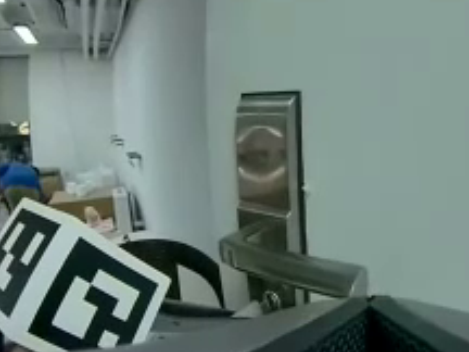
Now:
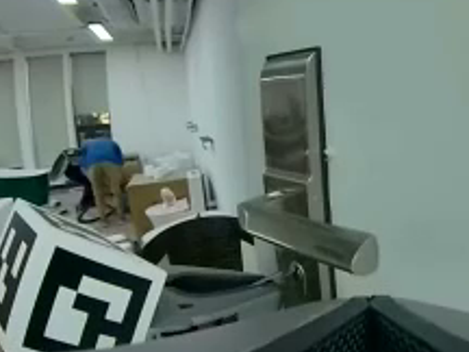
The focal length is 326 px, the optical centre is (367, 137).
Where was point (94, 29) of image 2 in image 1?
[19, 31]
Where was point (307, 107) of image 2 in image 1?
[287, 146]
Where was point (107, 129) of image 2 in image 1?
[26, 140]
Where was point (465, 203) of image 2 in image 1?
[437, 233]
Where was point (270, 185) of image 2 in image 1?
[245, 219]
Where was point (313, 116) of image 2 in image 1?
[292, 154]
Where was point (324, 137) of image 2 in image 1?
[302, 175]
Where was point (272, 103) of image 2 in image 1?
[248, 138]
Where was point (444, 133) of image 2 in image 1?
[419, 175]
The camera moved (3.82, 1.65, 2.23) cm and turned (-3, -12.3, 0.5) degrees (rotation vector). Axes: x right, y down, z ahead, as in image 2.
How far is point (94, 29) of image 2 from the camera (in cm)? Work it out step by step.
Same point in image 1: (19, 31)
Lens distortion: too large to triangulate
Depth by eye ≈ 317.6 cm
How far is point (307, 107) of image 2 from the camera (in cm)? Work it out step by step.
Same point in image 1: (287, 146)
Lens distortion: small
Without the rotation = (287, 146) rotated by (3, 12.3, -0.5) degrees = (359, 129)
Parallax in x = 359 - 307 = 52 px
Pixels from centre = 359 - 367 = -8 px
Depth = (focal length · move right - pixels from centre · move ahead) / parallax = (326 · 3.82 - (-8) · 2.23) / 52 = (1245.32 - (-17.84)) / 52 = 1263.16 / 52 = 24.3 cm
